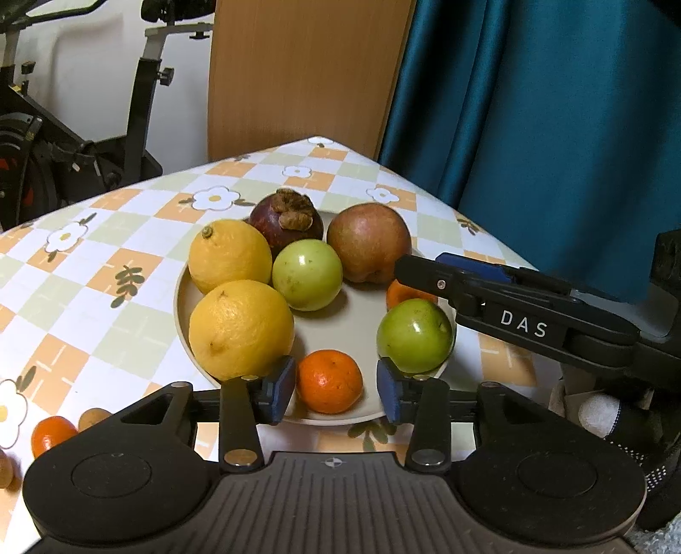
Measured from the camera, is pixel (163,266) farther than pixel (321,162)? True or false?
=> False
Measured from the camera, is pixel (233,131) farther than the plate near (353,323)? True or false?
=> True
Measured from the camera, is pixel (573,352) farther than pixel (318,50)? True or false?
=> False
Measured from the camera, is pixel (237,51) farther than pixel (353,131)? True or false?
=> False
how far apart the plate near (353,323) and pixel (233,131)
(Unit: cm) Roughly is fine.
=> 41 centimetres
